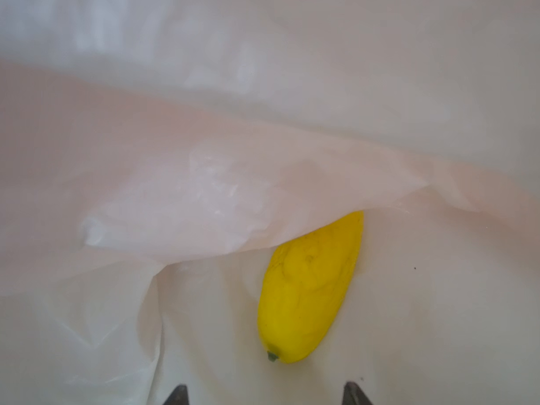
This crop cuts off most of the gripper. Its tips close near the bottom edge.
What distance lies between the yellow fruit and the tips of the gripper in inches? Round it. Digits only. 4
